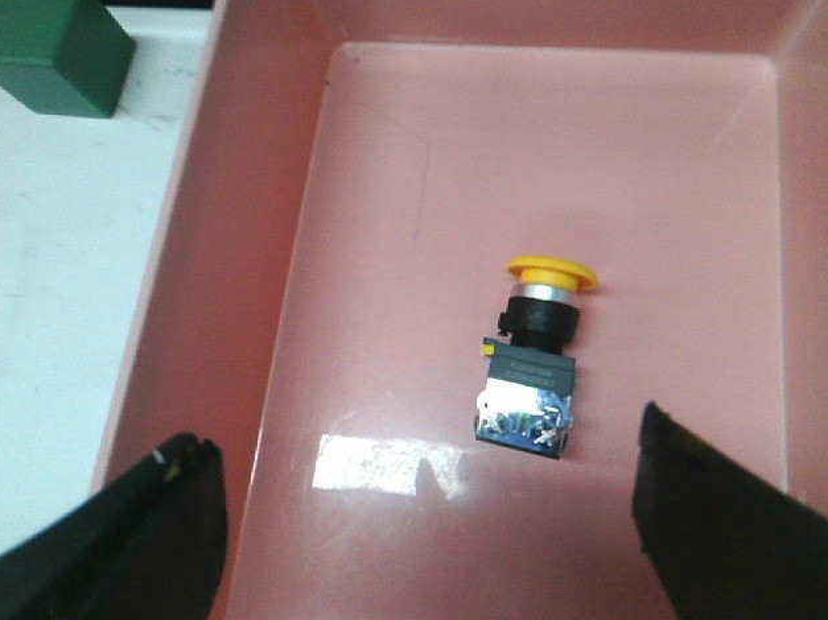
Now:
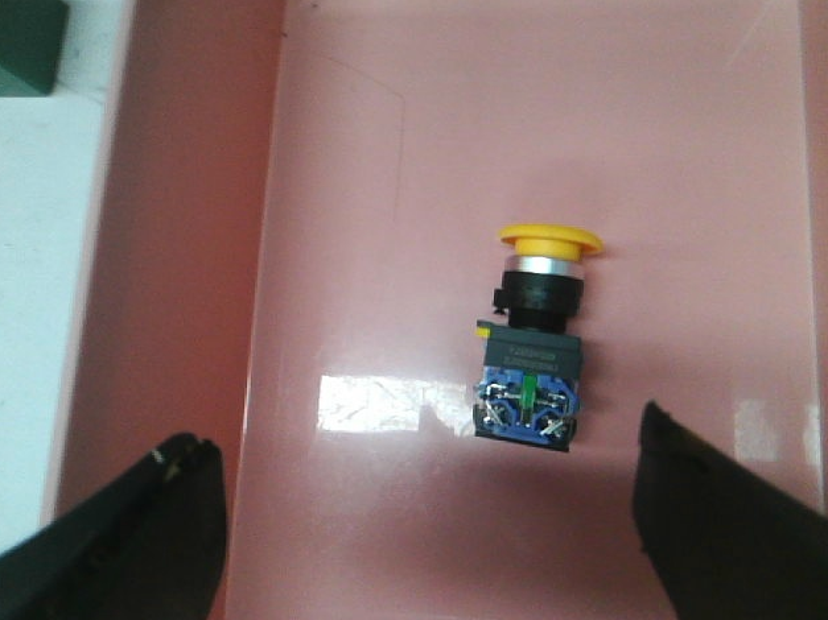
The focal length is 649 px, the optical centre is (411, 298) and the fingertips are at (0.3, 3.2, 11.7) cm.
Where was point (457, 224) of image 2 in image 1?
[470, 256]
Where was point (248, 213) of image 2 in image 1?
[283, 235]
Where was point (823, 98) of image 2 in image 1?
[797, 177]
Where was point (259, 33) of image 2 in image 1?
[307, 79]
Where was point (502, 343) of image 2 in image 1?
[504, 358]
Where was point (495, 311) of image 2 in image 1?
[500, 333]
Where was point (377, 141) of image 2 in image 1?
[402, 179]
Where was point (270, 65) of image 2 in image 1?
[313, 107]
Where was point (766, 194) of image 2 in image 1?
[745, 253]
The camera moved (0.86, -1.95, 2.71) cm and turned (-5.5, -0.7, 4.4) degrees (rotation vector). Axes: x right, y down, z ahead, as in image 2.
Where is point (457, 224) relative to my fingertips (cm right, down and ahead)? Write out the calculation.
Match in image 1: (470, 256)
Lens distortion: small
With the camera's turn undone = (470, 256) rotated by (5.5, 0.7, -4.4) degrees = (473, 188)
Shift in y = 188 - 224 = -36 px
Pixels from centre = 188 - 298 = -110 px
Depth = (focal length × move down - pixels from centre × move ahead) / shift = (649 × (-1.95) - (-110) × 2.71) / (-36) = (-1265.55 - (-298.1)) / (-36) = -967.45 / (-36) = 26.9 cm
Right of the camera = (x - centre x) × depth / focal length = (457 - 411) × 26.9 / 649 = 1.9 cm
Down from the camera = (y - centre y) × depth / focal length = (224 - 298) × 26.9 / 649 = -3.1 cm
From the fingertips = (right, down, depth) - fingertips = (1.9, -3.1, 26.9) - (0.3, 3.2, 11.7) = (1.6, -6.3, 15.2) cm
Between the fingers? no
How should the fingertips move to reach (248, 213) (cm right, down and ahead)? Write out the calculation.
Match in image 1: (283, 235)
Lens distortion: small
With the camera's turn undone = (283, 235) rotated by (5.5, 0.7, -4.4) degrees = (283, 182)
Shift in x = 283 - 248 = 35 px
Pixels from centre = 283 - 411 = -128 px
Depth = (focal length × move right - pixels from centre × move ahead) / shift = (649 × 0.86 - (-128) × 2.71) / 35 = (558.14 - (-346.88)) / 35 = 905.02 / 35 = 25.9 cm
Right of the camera = (x - centre x) × depth / focal length = (248 - 411) × 25.9 / 649 = -6.5 cm
Down from the camera = (y - centre y) × depth / focal length = (213 - 298) × 25.9 / 649 = -3.4 cm
From the fingertips = (right, down, depth) - fingertips = (-6.5, -3.4, 25.9) - (0.3, 3.2, 11.7) = (-6.8, -6.6, 14.2) cm
Between the fingers? no
